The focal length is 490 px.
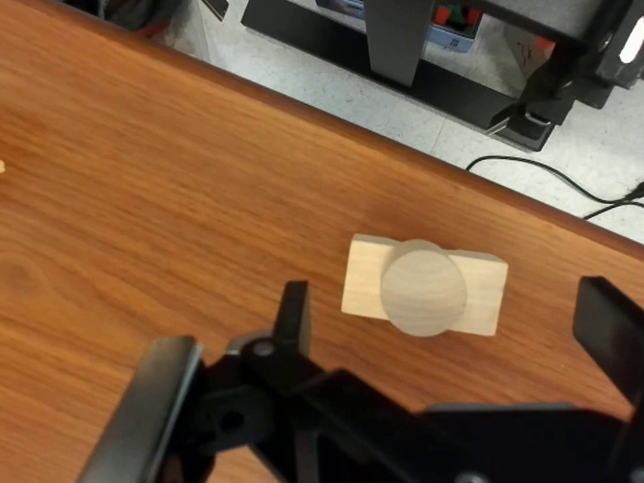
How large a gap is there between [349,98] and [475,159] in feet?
0.937

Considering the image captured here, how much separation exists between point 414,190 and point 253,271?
0.287 ft

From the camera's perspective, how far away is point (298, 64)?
102.4 cm

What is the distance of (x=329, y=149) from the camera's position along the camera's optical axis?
234 millimetres

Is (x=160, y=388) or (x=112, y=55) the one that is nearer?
(x=160, y=388)

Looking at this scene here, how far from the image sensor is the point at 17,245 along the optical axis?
10.14 inches

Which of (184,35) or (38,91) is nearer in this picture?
(38,91)

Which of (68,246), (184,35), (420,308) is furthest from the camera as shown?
(184,35)

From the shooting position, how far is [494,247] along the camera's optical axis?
0.229 meters

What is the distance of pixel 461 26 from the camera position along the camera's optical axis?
0.840 m

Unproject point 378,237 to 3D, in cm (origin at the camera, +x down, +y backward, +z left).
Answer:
(-0.2, -22.7, -2.6)

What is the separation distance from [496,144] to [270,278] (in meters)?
0.843

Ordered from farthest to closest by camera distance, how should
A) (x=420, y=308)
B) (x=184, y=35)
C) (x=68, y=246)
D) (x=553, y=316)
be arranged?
(x=184, y=35), (x=68, y=246), (x=553, y=316), (x=420, y=308)

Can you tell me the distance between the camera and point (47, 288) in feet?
0.844

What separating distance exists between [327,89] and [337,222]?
840 millimetres

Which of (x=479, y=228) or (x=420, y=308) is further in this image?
(x=479, y=228)

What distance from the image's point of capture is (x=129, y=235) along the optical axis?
25.0cm

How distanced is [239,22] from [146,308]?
3.039 ft

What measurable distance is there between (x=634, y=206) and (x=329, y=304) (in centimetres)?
90.4

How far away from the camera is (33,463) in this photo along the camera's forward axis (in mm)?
271

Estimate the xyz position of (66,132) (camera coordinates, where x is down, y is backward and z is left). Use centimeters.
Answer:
(-5.3, -25.0, 12.3)

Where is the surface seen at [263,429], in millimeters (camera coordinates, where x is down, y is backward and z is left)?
(44, -116, 14)

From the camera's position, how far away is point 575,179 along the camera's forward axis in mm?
925
